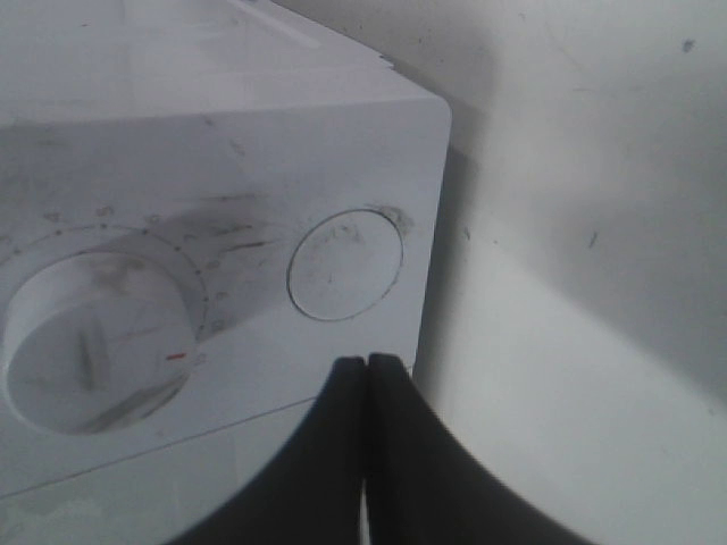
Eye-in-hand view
> I'm wondering whether the round button @ (345, 263) is less wide than 0.69 in. Write 1 for yes and 0 for no.
0
